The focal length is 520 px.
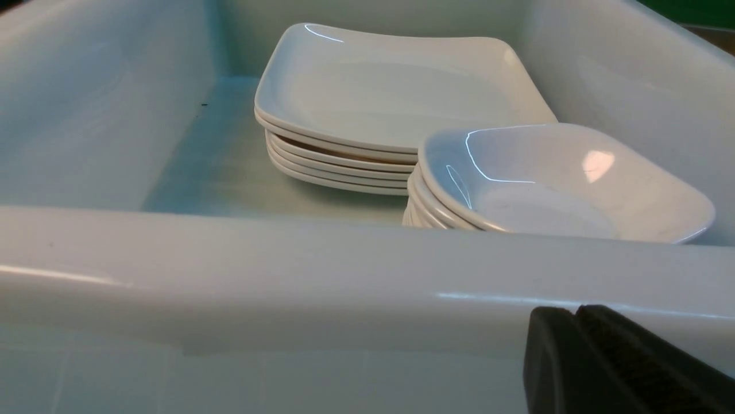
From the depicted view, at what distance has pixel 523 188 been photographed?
0.295 metres

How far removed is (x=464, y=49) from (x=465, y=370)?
0.458 m

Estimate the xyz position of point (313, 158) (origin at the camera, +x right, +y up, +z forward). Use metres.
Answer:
(-0.039, 0.039, 0.369)

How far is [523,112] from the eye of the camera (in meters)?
0.442

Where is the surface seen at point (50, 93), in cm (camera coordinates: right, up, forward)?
(-16.8, 6.3, 27.5)

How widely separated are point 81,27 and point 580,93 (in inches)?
14.41

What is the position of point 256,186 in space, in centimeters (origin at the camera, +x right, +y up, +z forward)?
(-9.0, 2.1, 41.5)

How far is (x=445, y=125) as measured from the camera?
0.425 meters

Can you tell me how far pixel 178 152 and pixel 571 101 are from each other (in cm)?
33.9

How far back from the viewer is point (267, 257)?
0.124 m

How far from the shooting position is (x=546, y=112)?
0.430 m

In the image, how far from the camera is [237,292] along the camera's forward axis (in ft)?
0.387

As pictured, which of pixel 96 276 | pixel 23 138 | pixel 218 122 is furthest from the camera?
pixel 218 122

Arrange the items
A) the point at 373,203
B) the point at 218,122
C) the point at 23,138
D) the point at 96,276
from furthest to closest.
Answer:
the point at 218,122 > the point at 373,203 > the point at 23,138 > the point at 96,276

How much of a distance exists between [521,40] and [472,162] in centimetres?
31.6

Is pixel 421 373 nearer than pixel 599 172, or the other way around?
pixel 421 373

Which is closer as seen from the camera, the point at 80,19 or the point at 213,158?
the point at 80,19

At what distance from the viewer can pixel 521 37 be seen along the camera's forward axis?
1.812 feet

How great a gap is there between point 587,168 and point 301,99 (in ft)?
0.770

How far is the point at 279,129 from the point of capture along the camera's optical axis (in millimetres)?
366

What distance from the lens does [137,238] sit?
0.126m

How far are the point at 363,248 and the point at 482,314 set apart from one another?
0.032 metres

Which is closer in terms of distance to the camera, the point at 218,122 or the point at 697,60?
the point at 697,60
